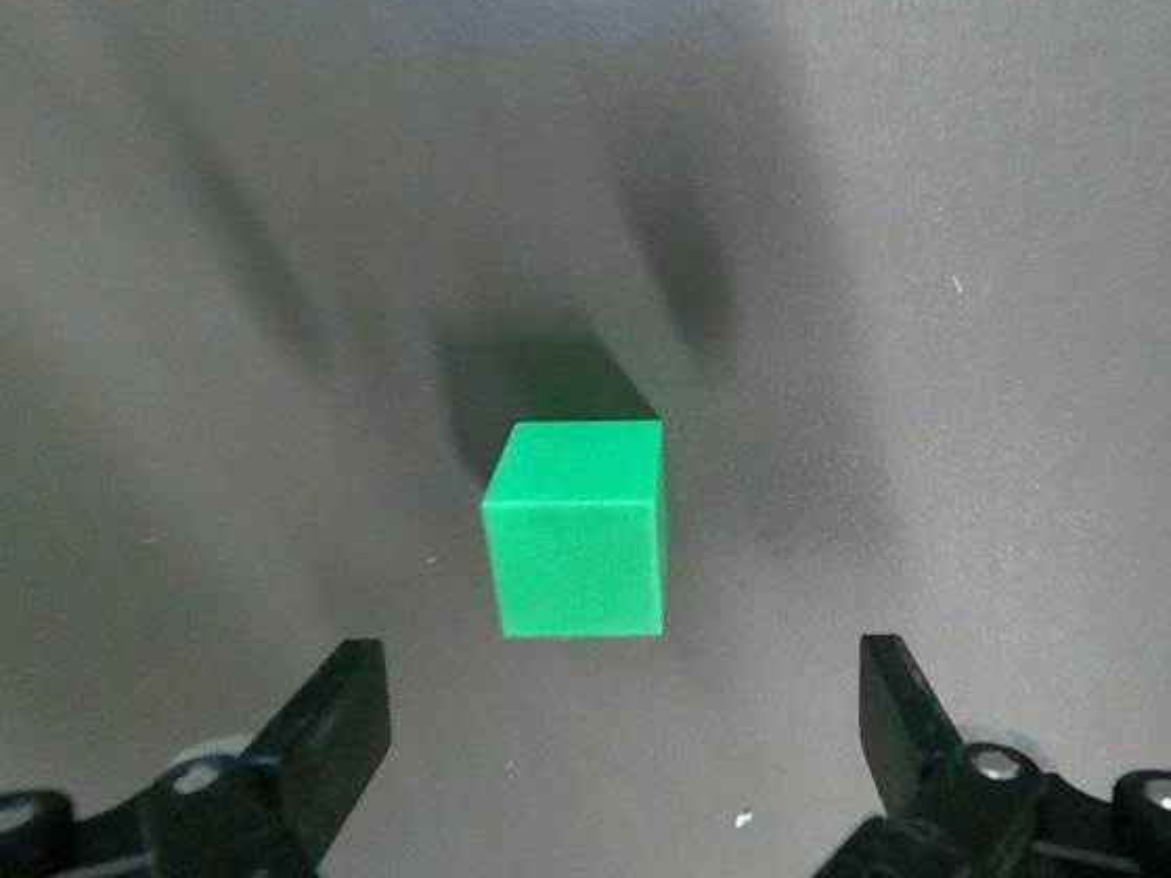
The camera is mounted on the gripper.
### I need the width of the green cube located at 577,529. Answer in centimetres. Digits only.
3.7

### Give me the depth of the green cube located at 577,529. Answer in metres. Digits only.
0.166

